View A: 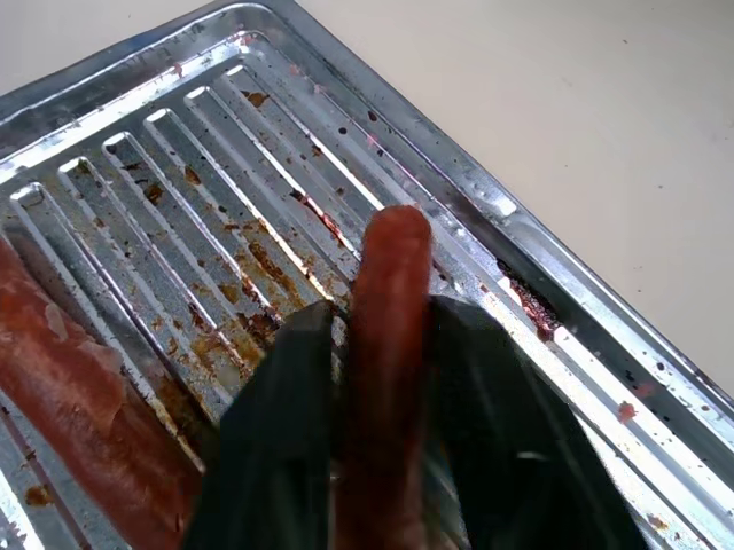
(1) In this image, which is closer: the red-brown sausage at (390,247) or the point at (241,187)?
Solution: The red-brown sausage at (390,247).
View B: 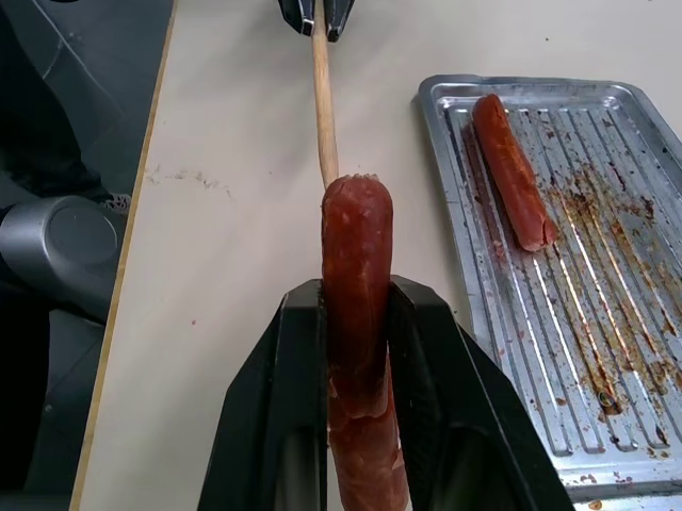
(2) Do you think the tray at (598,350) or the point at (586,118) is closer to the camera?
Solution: The tray at (598,350).
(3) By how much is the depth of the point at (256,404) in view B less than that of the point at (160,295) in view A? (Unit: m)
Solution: 0.052 meters.
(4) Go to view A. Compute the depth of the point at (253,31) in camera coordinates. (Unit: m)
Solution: 0.143 meters.
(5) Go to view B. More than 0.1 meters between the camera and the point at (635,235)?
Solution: Yep.
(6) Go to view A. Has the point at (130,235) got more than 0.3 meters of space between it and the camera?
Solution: Nope.
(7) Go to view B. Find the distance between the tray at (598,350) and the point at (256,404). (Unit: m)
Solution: 0.178 meters.
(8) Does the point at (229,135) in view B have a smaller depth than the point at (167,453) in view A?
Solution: Nope.
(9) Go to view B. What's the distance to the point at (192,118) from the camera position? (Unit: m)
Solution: 0.252 meters.
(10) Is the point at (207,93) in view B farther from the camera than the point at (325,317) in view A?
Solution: Yep.
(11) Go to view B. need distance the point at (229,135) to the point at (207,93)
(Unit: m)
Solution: 0.041 meters.
